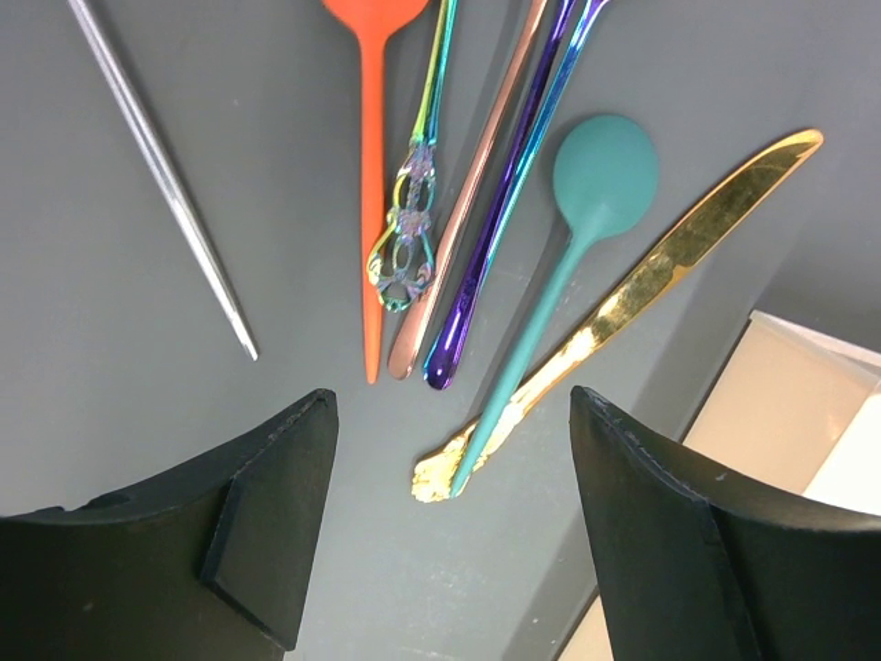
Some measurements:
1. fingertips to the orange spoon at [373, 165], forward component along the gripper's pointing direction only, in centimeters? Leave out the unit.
9.0
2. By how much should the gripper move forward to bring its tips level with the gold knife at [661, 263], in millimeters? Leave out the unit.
84
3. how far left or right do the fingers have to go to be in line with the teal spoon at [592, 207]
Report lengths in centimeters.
right: 5.2
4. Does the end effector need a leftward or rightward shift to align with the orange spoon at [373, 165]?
left
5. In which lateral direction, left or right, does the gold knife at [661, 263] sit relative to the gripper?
right
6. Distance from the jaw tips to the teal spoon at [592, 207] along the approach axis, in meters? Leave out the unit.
0.082
